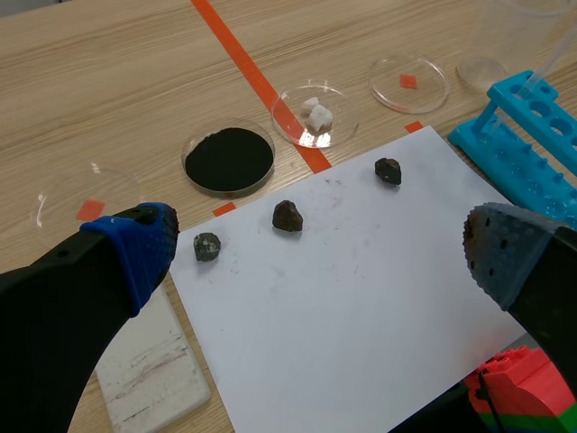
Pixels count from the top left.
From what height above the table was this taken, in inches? about 10.9 in
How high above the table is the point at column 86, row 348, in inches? about 7.7 in
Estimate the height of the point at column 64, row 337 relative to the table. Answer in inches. about 8.0 in
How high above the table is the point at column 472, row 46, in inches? about 1.3 in
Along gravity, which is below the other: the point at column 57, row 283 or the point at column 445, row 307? the point at column 445, row 307
